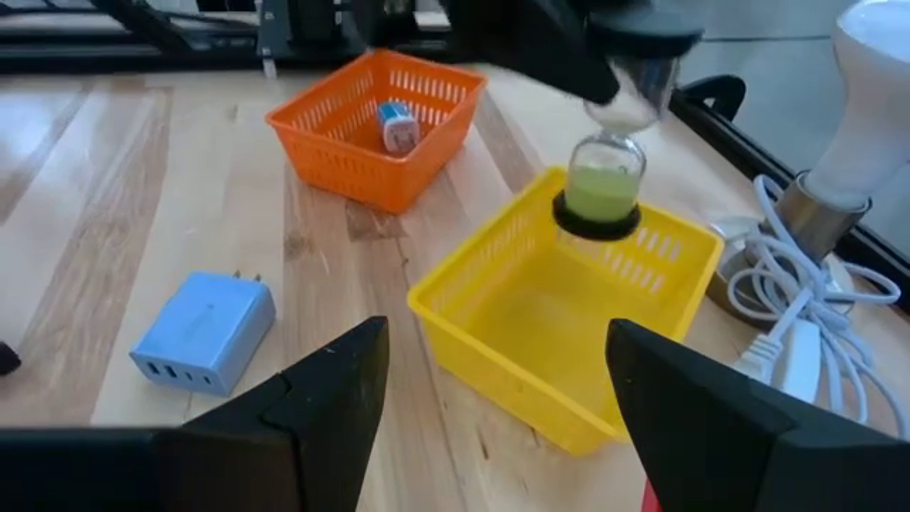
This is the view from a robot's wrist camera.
Compared with the yellow basket located at 516,305, is the light-blue charger block located at 191,354 on the right or the left in the picture? Left.
Based on the photo, is the light-blue charger block located at 191,354 narrow enough to grip with fingers that open to 2 cm? No.
